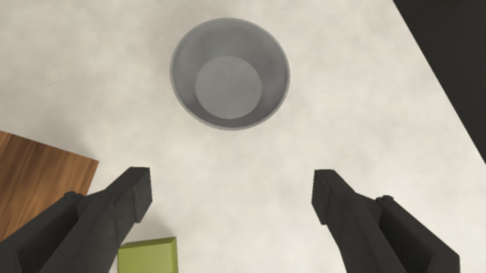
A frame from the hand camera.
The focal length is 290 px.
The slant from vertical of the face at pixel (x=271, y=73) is 31 degrees.
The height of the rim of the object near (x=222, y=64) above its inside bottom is 3.0 centimetres.
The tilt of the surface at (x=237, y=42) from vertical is 31 degrees.
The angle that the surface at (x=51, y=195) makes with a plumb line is 0 degrees.
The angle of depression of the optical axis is 77 degrees.
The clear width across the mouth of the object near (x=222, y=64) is 8.6 centimetres.
